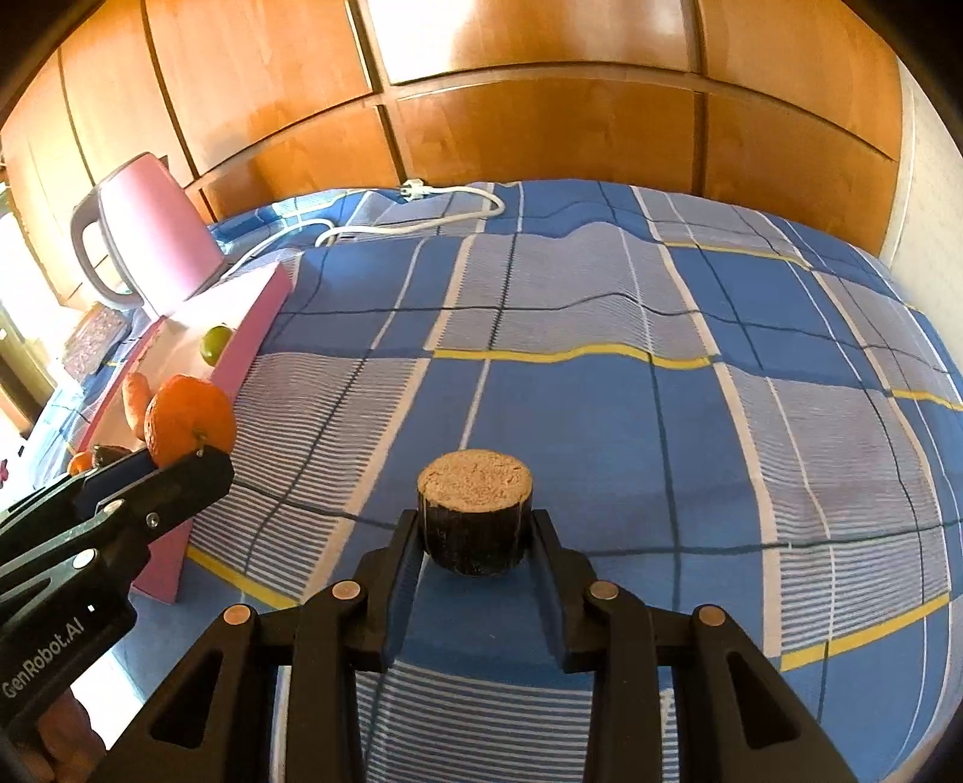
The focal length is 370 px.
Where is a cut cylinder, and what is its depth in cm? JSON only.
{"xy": [473, 493], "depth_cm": 10.2}
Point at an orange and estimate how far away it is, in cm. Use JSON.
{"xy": [188, 414], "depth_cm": 9.9}
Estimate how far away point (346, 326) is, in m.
0.250
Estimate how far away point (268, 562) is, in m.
0.139
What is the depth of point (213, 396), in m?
0.109
